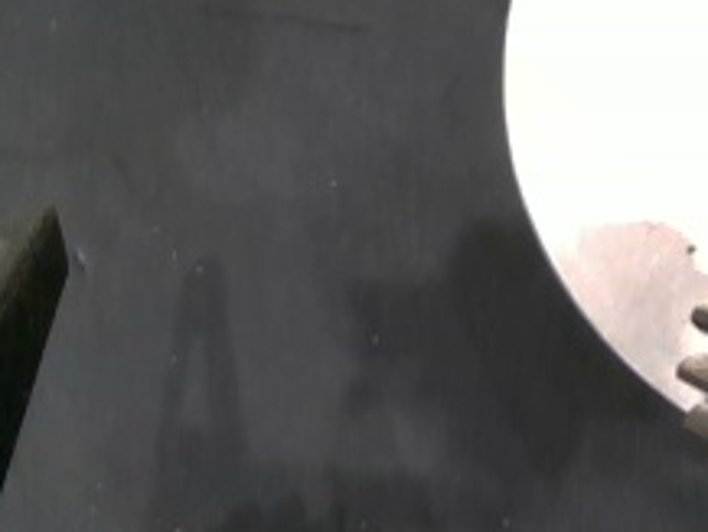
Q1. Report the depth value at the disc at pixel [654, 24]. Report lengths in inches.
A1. 7.1

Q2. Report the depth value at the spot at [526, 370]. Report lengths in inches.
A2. 7.4

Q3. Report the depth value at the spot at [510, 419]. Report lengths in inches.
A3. 7.4

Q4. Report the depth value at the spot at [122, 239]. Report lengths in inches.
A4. 7.6

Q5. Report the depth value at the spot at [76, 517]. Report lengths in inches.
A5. 7.6

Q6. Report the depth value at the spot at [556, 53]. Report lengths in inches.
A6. 7.1

